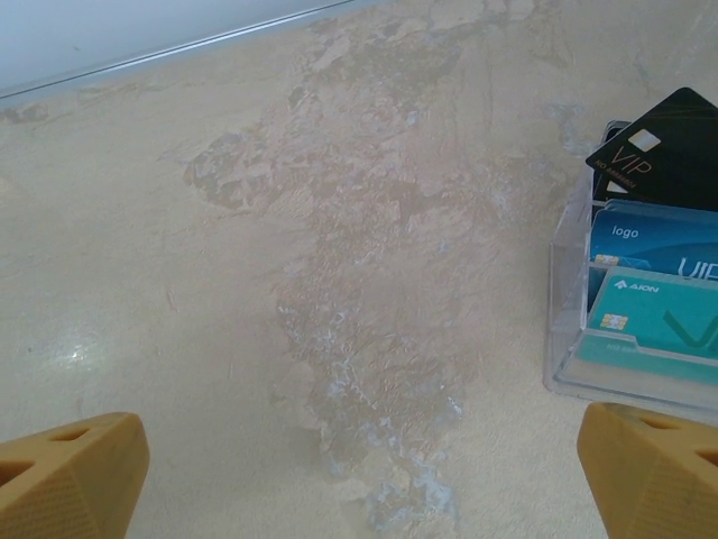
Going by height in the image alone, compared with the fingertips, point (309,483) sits lower.
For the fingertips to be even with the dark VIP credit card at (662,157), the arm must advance 13.4 centimeters.
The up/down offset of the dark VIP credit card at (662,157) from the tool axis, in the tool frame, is 2.9 centimeters up.
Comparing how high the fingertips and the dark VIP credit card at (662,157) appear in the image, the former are lower.
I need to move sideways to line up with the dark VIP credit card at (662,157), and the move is 14.1 centimeters right.
